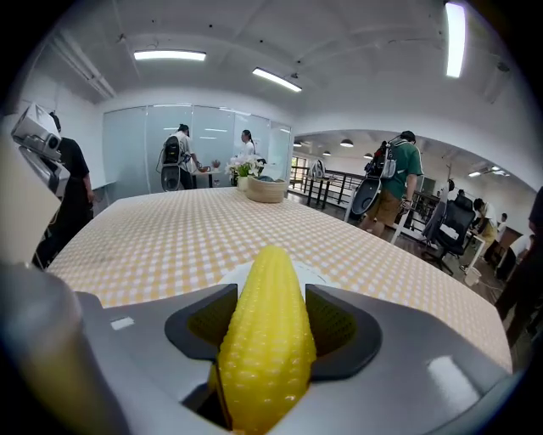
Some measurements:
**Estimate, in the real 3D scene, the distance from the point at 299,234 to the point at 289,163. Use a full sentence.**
The direct distance between the point at 299,234 and the point at 289,163 works out to 180.8 inches.

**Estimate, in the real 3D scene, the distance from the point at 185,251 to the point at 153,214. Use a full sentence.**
The direct distance between the point at 185,251 and the point at 153,214 works out to 10.0 inches.

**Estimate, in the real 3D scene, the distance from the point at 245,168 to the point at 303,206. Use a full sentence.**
The direct distance between the point at 245,168 and the point at 303,206 works out to 13.6 inches.

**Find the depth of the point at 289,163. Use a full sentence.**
The point at 289,163 appears at a camera distance of 171.4 inches.

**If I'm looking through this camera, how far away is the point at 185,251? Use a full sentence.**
The point at 185,251 is at a depth of 7.5 inches.

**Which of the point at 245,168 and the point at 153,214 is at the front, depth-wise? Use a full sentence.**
Of the two, the point at 245,168 and the point at 153,214, the one nearest the camera is the point at 153,214.

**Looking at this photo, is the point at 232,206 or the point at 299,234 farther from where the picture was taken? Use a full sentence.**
Ranking the point at 232,206 and the point at 299,234 by depth, the farther comes out as the point at 232,206.

